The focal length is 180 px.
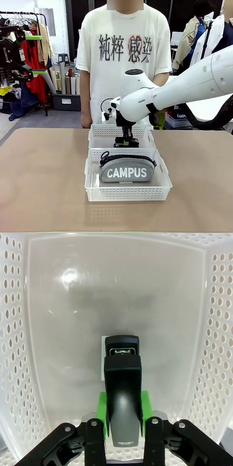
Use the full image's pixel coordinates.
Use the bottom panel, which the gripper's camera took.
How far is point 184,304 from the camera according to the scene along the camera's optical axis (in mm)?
166

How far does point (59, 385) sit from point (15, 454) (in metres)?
0.087

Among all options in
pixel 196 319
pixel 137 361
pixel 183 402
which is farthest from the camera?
pixel 183 402

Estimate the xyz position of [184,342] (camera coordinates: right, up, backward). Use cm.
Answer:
(7.3, 0.8, -18.0)

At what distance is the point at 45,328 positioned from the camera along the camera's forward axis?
0.155 meters

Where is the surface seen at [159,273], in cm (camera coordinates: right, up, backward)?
(3.9, 7.2, -15.2)

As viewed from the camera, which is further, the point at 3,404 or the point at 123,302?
the point at 123,302

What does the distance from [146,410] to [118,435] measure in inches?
1.57

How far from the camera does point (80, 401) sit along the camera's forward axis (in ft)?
0.611

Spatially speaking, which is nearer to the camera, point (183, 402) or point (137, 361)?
point (137, 361)

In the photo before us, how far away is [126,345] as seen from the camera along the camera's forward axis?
132mm

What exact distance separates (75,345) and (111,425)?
0.080m

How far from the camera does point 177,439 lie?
8.7 cm

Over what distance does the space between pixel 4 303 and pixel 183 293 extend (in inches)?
6.38

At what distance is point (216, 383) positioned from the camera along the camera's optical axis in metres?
0.160

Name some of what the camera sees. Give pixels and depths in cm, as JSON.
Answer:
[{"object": "black stapler", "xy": [122, 394], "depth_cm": 11.8}]

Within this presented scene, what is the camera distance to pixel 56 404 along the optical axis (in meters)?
0.184

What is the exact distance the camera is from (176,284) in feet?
0.518
